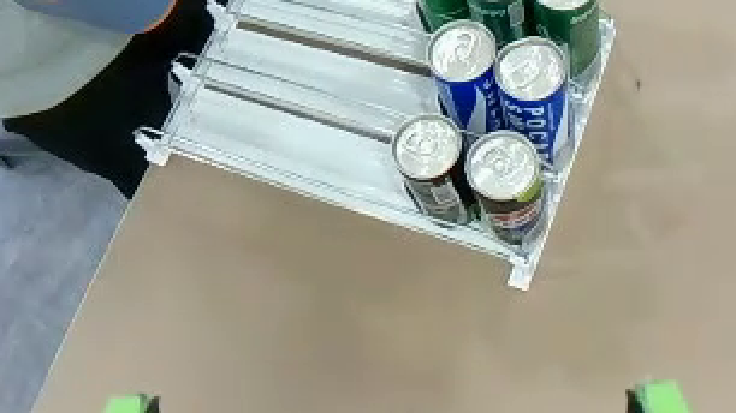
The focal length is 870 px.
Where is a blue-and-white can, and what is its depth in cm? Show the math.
Location: (530, 68)
Edges: (503, 104), (565, 100)
Apparent size = √((565 - 503)² + (104 - 100)²) = 62 px
Real size ≈ 4.6 cm
Depth = focal length · real size / apparent size = 870 · 4.6 / 62 = 64.5 cm
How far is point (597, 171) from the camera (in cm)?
71.2
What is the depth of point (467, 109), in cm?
65.8
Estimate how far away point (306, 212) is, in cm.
75.1
